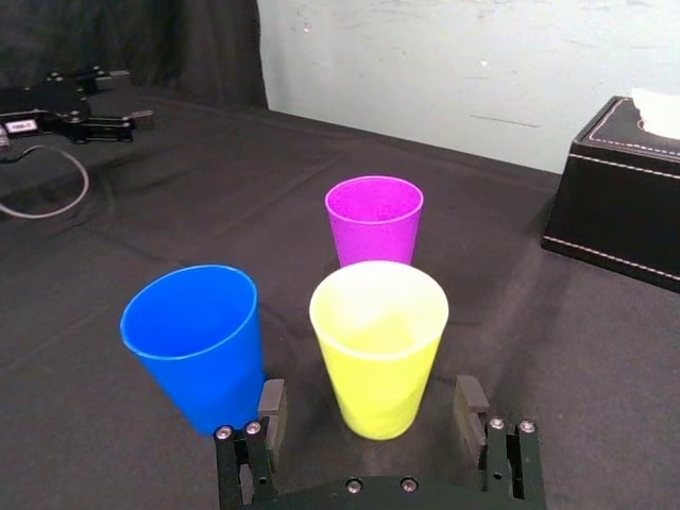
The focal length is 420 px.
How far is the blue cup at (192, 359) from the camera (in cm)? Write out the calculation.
True size: about 9.0 cm
Edge pixels: (185, 269), (198, 432)
Size in pixels = sqrt((198 - 185)^2 + (432 - 269)^2) = 164 px
Depth = focal length * true size / size in pixels = 420 * 9.0 / 164 = 23.0 cm
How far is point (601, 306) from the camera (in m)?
0.300
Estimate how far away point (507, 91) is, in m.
0.693
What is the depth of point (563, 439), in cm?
22.4
